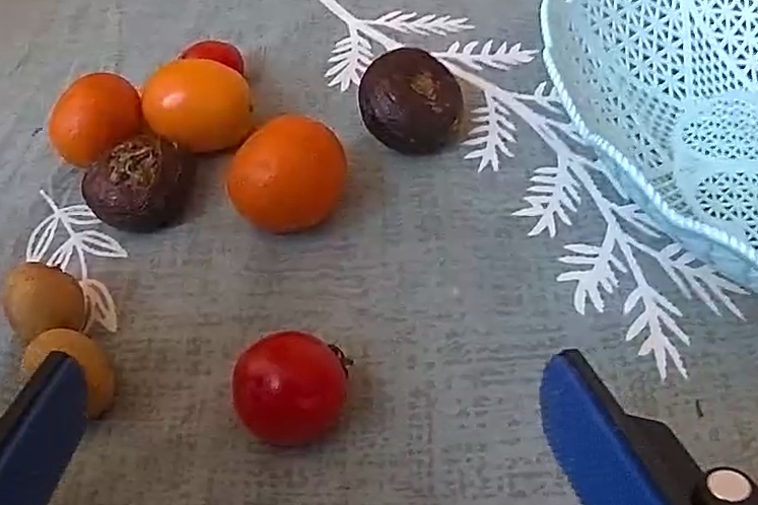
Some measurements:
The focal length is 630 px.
How much jaw opening does the small red tomato at <290, 379> require?
1. 28 mm
2. 50 mm
3. 16 mm
4. 9 mm
Answer: 1. 28 mm
Give me the range from the camera to the small red tomato at <290, 379>.
1. 53 mm
2. 146 mm
3. 88 mm
4. 241 mm
Answer: 2. 146 mm
